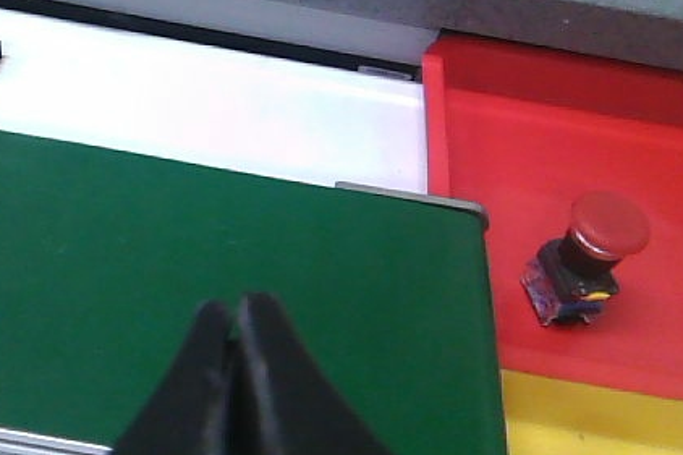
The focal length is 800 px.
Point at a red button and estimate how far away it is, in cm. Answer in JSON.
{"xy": [610, 225], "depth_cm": 39.7}
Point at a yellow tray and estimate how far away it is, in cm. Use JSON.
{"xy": [585, 444], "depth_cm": 39.6}
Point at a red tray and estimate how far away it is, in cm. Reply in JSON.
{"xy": [534, 128], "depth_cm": 54.8}
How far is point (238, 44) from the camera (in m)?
0.58
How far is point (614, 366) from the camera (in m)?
0.39
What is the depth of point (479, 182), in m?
0.51
